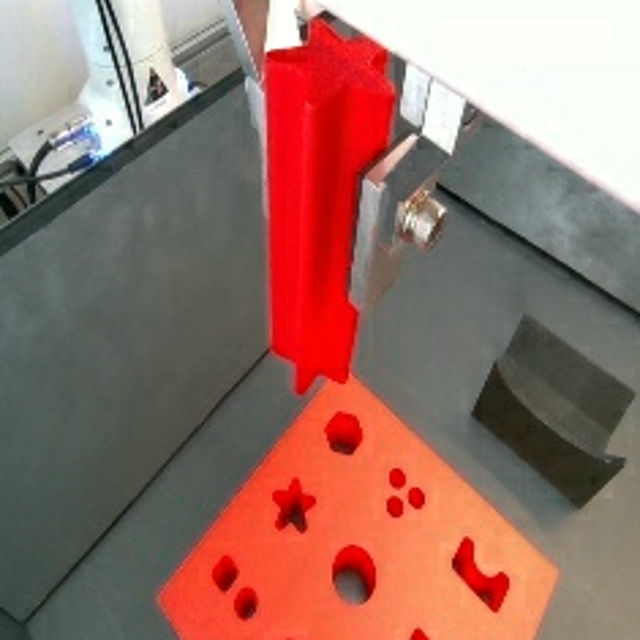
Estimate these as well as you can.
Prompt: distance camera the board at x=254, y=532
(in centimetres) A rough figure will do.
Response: 36 centimetres.

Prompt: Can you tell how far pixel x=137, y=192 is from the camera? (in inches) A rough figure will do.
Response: 16 inches.

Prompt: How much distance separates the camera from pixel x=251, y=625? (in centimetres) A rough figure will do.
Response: 32 centimetres.

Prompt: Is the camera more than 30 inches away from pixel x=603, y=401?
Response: No.

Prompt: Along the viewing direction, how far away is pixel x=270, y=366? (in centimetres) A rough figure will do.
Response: 50 centimetres.

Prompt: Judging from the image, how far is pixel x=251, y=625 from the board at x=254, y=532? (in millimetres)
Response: 54 millimetres.

